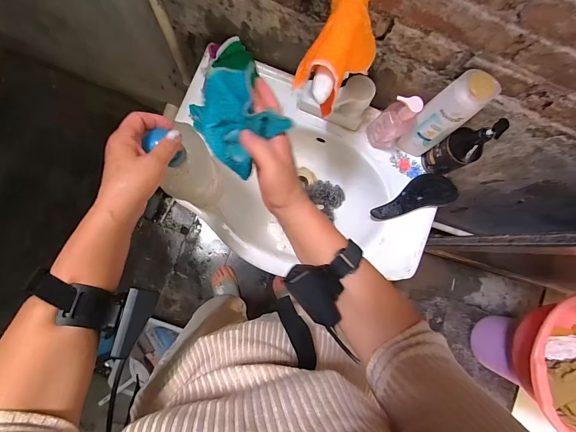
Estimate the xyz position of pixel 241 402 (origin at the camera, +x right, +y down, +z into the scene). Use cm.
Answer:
(-3.9, 15.6, 25.2)

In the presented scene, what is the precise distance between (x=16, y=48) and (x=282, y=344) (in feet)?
5.92

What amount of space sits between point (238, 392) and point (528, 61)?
579 mm

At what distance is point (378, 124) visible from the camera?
2.057ft

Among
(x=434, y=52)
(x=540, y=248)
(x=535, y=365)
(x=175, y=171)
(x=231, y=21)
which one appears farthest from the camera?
(x=535, y=365)

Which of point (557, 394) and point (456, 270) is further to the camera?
point (456, 270)

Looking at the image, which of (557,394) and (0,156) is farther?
(0,156)

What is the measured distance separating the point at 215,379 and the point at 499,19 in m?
0.56

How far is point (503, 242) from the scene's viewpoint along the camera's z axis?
764mm

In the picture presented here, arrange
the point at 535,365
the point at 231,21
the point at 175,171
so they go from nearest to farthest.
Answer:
the point at 175,171 < the point at 231,21 < the point at 535,365

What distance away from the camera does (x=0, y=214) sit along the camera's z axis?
57.27 inches

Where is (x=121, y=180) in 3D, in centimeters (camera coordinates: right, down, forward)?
(-16.6, -3.5, 30.6)

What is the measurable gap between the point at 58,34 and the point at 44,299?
3.796 ft

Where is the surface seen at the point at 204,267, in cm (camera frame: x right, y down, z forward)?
(-35.1, 21.9, 129.1)

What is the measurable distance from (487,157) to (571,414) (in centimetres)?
93.6

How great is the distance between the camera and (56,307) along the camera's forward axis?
10.24 inches

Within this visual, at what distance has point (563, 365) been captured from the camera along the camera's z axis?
1044 millimetres

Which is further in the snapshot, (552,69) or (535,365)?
(535,365)

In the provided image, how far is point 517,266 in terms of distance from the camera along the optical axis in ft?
4.85

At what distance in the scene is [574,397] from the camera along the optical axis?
40.05 inches

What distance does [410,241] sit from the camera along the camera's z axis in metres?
0.66

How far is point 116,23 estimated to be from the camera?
803 millimetres

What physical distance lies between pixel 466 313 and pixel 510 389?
371 millimetres
